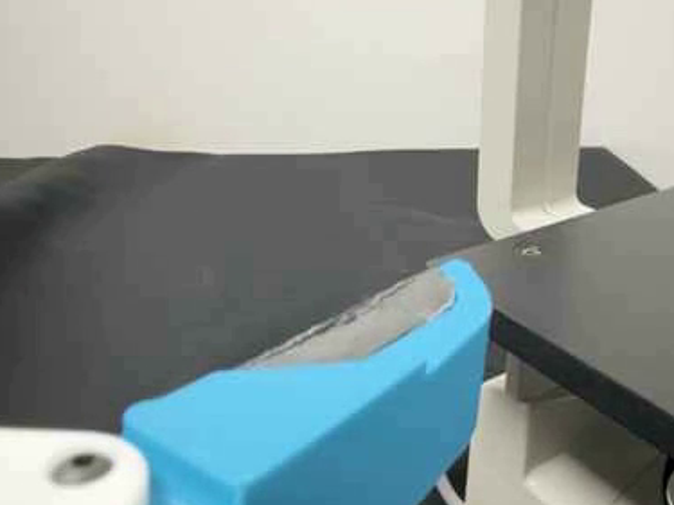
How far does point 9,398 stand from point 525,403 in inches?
16.42

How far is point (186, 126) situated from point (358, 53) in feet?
0.906

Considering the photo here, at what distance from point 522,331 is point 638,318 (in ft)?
0.122

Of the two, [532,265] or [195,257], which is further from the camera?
[195,257]

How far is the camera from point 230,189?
3.328ft

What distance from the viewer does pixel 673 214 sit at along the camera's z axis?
0.326m

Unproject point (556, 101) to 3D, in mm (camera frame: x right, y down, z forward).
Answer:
(98, -68, 343)

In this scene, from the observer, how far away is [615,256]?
29.0cm

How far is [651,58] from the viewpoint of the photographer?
978 millimetres

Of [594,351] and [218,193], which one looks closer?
[594,351]

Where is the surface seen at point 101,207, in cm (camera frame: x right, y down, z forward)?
(-28.1, -5.5, 95.1)

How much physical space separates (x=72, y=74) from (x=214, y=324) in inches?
23.67

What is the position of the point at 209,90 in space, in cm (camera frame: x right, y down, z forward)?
(-18.2, -23.1, 110.6)

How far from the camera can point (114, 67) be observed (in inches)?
43.64

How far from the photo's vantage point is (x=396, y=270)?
0.779m

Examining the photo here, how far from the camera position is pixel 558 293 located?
0.263m

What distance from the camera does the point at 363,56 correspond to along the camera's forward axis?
3.480ft

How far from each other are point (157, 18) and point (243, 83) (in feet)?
0.475

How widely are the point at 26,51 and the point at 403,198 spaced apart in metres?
0.587

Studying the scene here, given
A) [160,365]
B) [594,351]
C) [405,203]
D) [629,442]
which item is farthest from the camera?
[405,203]

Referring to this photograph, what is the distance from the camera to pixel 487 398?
33.3cm

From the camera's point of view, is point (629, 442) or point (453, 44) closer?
point (629, 442)

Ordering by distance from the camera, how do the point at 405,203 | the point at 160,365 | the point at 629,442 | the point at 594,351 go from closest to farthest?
the point at 594,351
the point at 629,442
the point at 160,365
the point at 405,203
